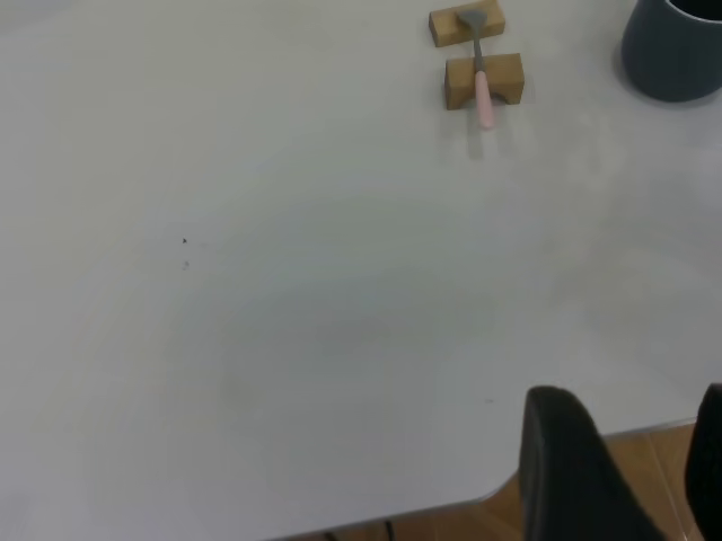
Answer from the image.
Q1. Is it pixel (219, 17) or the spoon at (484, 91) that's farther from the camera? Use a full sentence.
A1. Of pixel (219, 17) and the spoon at (484, 91), the camera is farther from pixel (219, 17).

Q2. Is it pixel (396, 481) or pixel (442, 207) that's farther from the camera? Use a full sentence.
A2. Of pixel (396, 481) and pixel (442, 207), the camera is farther from pixel (442, 207).

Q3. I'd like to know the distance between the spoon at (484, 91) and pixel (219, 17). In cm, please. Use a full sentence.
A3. distance from the spoon at (484, 91) to pixel (219, 17) is roughly 27.1 cm

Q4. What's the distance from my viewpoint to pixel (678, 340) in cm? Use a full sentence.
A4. Pixel (678, 340) is at a depth of 48.0 cm.

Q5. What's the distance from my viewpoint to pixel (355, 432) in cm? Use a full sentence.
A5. The distance from the camera to pixel (355, 432) is 46.7 cm.

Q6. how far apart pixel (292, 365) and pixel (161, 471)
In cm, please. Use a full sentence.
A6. The distance separating pixel (292, 365) and pixel (161, 471) is roughly 11.1 cm.

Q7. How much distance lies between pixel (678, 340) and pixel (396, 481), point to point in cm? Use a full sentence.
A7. The estimated distance from pixel (396, 481) to pixel (678, 340) is 21.7 cm.

